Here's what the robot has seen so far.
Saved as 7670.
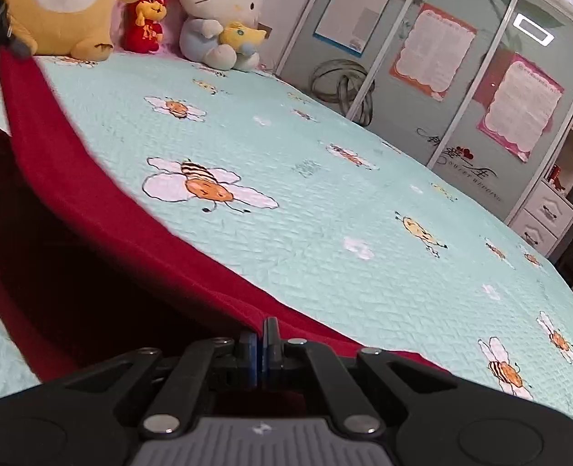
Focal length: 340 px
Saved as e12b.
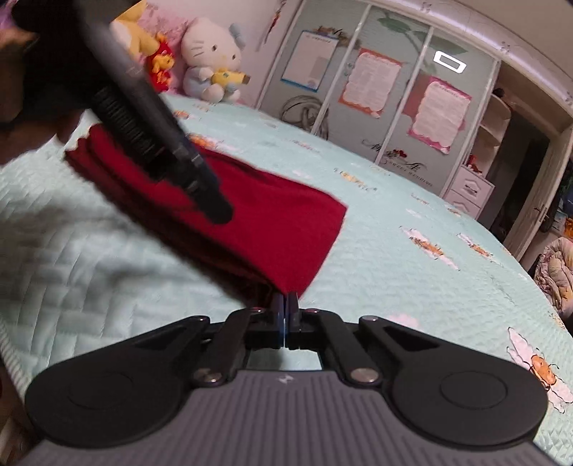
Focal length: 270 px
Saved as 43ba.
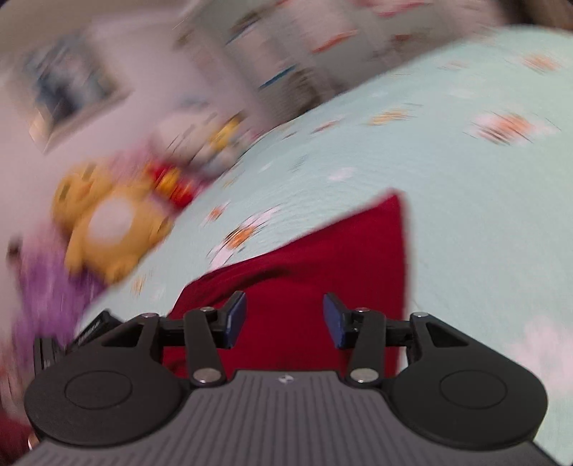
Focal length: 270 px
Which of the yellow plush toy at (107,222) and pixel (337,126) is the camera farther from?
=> The yellow plush toy at (107,222)
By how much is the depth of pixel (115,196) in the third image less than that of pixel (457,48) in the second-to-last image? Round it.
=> 63 centimetres
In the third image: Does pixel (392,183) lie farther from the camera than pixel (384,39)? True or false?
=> False
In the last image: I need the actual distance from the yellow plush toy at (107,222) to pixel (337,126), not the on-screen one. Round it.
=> Around 102 centimetres
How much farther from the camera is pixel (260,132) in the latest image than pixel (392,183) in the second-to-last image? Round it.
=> 151 centimetres
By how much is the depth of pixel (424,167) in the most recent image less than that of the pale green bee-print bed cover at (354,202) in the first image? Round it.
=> 32 centimetres
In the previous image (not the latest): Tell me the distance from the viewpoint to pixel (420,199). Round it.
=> Around 102 centimetres
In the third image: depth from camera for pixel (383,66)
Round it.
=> Around 187 centimetres
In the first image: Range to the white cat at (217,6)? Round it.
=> Around 119 centimetres
